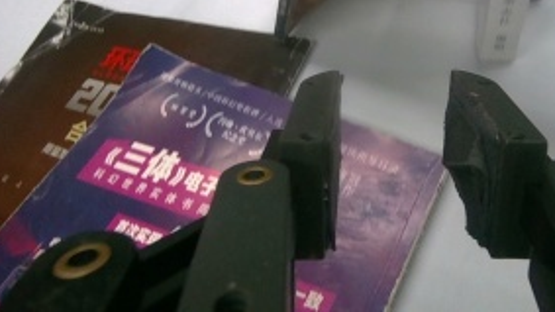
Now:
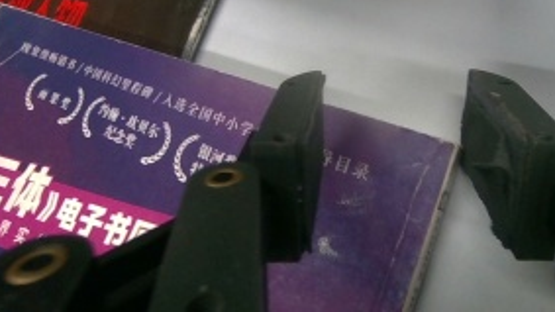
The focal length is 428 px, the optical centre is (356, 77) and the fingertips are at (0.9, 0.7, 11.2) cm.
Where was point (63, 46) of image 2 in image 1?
[192, 78]
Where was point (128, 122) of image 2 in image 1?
[240, 129]
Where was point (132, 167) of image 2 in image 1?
[242, 156]
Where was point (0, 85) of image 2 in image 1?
[143, 98]
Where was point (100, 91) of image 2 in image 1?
[220, 108]
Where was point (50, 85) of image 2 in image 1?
[180, 101]
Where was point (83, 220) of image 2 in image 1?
[204, 186]
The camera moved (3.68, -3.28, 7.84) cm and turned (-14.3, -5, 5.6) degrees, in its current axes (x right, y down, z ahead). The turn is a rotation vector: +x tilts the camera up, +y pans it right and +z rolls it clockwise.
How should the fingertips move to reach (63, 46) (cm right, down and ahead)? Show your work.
Match in image 1: (192, 78)
Lens distortion: small
Corrected for the turn = (192, 78) rotated by (14.3, 5, -5.6) degrees = (226, -15)
Shift in x = 226 - 63 = 163 px
Pixels from centre = 226 - 356 = -130 px
Depth = (focal length * move right - pixels from centre * move ahead) / shift = (428 * 3.68 - (-130) * 7.84) / 163 = (1575.04 - (-1019.2)) / 163 = 2594.24 / 163 = 15.9 cm
Right of the camera ~ -11.0 cm
Down from the camera ~ -1.2 cm
Offset = (right, down, depth) - fingertips = (-11.0, -1.2, 15.9) - (0.9, 0.7, 11.2) = (-11.9, -1.9, 4.7) cm
Is that point where the fingertips would close? no
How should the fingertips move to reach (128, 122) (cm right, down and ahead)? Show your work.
Match in image 1: (240, 129)
Lens distortion: small
Corrected for the turn = (240, 129) rotated by (14.3, 5, -5.6) degrees = (280, 31)
Shift in x = 280 - 128 = 152 px
Pixels from centre = 280 - 356 = -76 px
Depth = (focal length * move right - pixels from centre * move ahead) / shift = (428 * 3.68 - (-76) * 7.84) / 152 = (1575.04 - (-595.84)) / 152 = 2170.88 / 152 = 14.3 cm
Right of the camera = (x - centre x) * depth / focal length = (128 - 356) * 14.3 / 428 = -7.6 cm
Down from the camera = (y - centre y) * depth / focal length = (122 - 77) * 14.3 / 428 = 1.5 cm
Offset = (right, down, depth) - fingertips = (-7.6, 1.5, 14.3) - (0.9, 0.7, 11.2) = (-8.5, 0.8, 3.1) cm
Is that point where the fingertips would close? no
